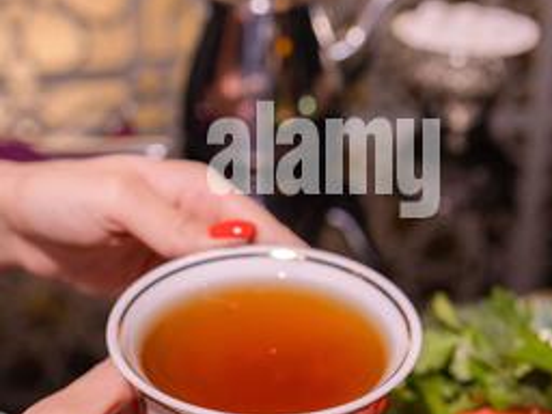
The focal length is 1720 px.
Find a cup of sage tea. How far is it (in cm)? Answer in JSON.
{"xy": [261, 346], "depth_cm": 64.4}
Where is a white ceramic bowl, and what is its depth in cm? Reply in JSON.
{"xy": [259, 270], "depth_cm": 67.3}
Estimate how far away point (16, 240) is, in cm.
75.8
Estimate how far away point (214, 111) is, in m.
0.980
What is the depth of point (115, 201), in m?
0.715
